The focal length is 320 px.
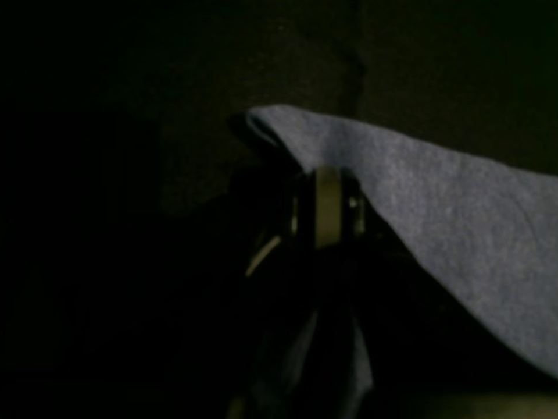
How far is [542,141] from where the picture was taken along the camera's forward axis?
0.467 ft

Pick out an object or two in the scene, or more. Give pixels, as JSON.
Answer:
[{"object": "t-shirt", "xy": [522, 250]}, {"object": "table", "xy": [465, 75]}]

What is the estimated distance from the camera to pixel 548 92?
149mm

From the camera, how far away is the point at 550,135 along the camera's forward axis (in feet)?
0.47

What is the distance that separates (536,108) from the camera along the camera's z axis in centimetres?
14.5
